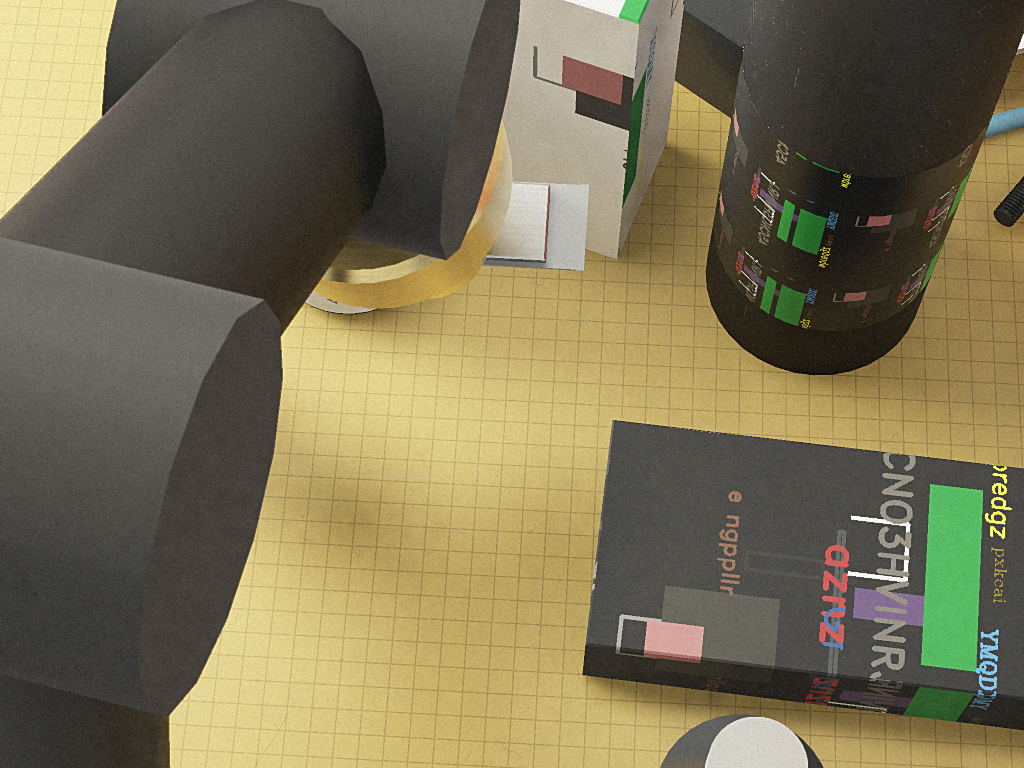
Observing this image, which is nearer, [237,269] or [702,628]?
[237,269]

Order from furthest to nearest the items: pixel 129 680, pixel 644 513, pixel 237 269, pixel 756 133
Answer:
pixel 644 513 → pixel 756 133 → pixel 237 269 → pixel 129 680

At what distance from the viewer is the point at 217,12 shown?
0.441 meters

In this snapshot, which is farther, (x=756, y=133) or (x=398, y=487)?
(x=398, y=487)

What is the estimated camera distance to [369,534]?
817 millimetres

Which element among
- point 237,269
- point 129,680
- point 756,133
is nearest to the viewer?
point 129,680

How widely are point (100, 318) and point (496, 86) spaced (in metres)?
0.179

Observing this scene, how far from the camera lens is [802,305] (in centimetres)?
79.5

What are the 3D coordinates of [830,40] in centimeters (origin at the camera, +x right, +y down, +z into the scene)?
(9.7, -10.5, 64.7)

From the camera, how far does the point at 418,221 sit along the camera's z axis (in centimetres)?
45.2

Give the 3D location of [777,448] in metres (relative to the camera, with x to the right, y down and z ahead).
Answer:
(0.099, 0.024, 0.791)

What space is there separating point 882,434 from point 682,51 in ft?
0.595

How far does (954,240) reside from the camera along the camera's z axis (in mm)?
871

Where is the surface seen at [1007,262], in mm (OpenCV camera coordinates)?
(203, -50, 867)

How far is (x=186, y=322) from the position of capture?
0.326 m

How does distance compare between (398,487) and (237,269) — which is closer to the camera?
(237,269)

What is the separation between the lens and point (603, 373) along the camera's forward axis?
33.30 inches

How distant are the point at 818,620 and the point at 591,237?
19.0 cm

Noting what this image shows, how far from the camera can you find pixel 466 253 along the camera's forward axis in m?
0.561

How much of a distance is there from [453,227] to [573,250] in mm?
182

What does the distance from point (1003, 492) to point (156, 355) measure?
1.713 feet

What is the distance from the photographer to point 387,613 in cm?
80.4

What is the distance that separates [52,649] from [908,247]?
1.616 ft
